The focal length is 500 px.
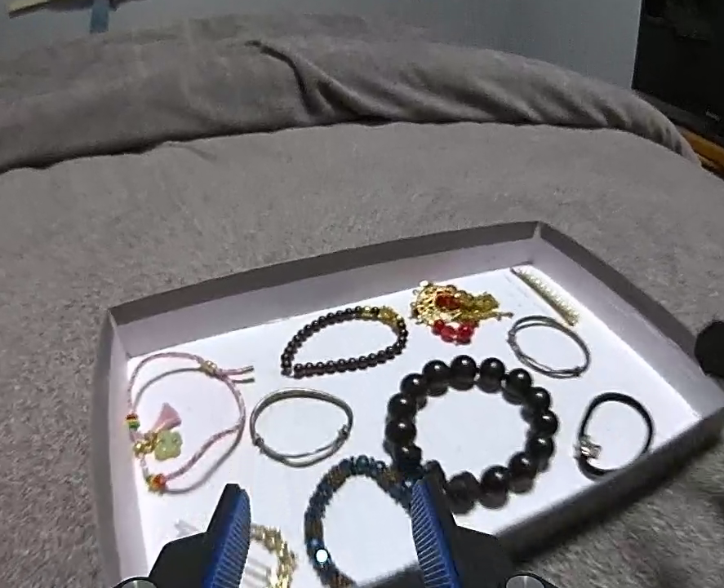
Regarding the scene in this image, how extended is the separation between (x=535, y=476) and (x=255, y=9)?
7.382ft

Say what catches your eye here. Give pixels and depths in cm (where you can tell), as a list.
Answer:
- blue bead bracelet (345, 527)
- gold chain bracelet (268, 566)
- pink cord bracelet (185, 423)
- folded duvet (170, 93): 62.2 cm
- black cord bracelet (619, 431)
- large black bead bracelet (473, 431)

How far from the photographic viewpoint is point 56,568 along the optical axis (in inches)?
5.98

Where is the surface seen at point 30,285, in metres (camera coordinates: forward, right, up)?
(0.329, -0.254, 0.015)

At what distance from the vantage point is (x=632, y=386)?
9.81 inches

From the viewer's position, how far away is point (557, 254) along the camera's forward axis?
33.5 cm

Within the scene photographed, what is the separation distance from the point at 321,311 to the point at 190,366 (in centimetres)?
8.6

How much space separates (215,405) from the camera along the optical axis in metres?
0.23

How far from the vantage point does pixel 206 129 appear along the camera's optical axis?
24.90 inches

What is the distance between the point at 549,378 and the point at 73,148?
639 mm

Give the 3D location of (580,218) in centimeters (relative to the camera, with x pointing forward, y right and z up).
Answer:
(45.1, 21.0, 7.8)

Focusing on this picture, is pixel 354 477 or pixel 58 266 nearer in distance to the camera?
pixel 354 477

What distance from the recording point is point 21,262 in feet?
1.19

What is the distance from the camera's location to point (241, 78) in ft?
2.13

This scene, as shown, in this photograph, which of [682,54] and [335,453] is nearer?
[335,453]

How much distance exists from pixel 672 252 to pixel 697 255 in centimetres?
3.1

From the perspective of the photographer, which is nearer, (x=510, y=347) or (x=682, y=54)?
(x=510, y=347)

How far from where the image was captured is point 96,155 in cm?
59.8
